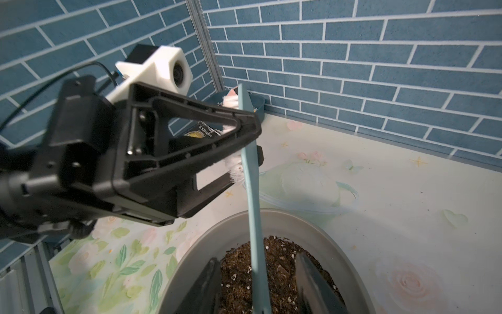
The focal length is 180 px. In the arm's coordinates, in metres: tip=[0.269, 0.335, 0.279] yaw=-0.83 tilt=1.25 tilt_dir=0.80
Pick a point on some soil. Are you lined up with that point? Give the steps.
Soil: at (281, 250)
Where the gripper would land if it went straight down: (258, 271)
Offset right in the image ≈ 0.009 m
Offset up in the image ≈ 0.063 m
Image right, in the arm's axes = (cos(yaw), sin(yaw)) = (cos(-0.83), sin(-0.83)) = (0.675, -0.738)
Image up, in the arm's axes = (-sin(yaw), cos(yaw)) = (0.738, 0.675)
Move = offset right * image right + offset up * image up = 0.009 * (0.675, -0.738) + 0.063 * (0.738, 0.675) = (0.053, 0.036) m
Target = tip + move = (0.269, 0.335) + (0.053, 0.036) = (0.322, 0.371) m
Distance to move = sqrt(0.053^2 + 0.036^2) = 0.064 m
Lined up (within 0.02 m)? 0.064 >= 0.02, so no
